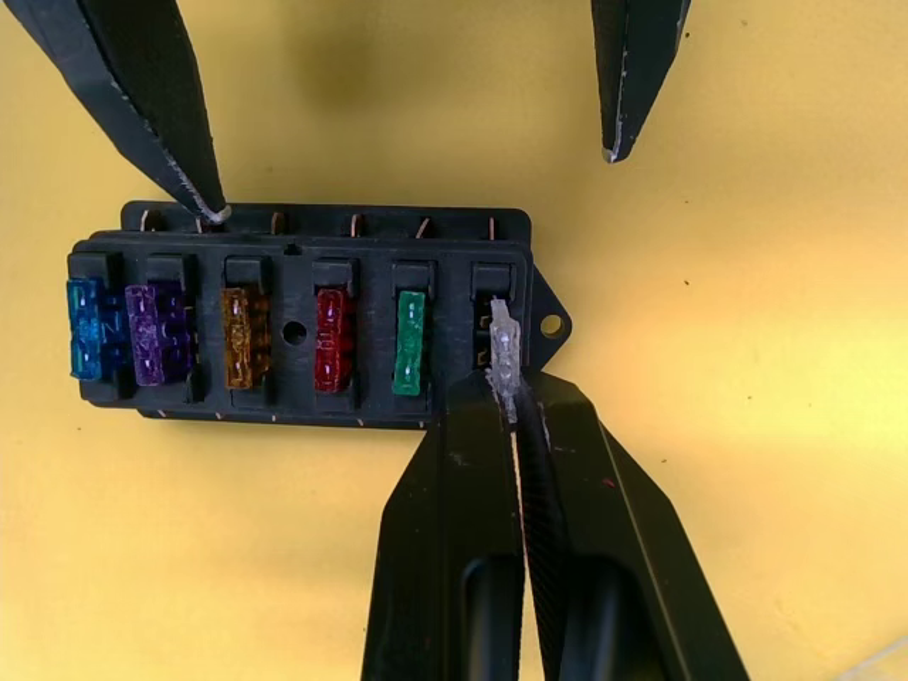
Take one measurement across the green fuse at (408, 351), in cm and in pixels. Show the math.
True span ≈ 2.1 cm
Edges: (406, 394), (412, 291)
Span in the image = sqrt((412 - 406)^2 + (394 - 291)^2) = 103 px
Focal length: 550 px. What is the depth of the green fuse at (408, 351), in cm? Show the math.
Depth = focal length * true span / span in the image = 550 * 2.1 / 103 = 11.2 cm
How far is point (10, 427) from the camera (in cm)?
14.4
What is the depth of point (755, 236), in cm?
12.9
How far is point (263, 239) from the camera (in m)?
0.117
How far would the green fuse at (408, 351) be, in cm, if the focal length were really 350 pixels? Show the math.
Depth = focal length * true span / span in the image = 350 * 2.1 / 103 = 7.1 cm
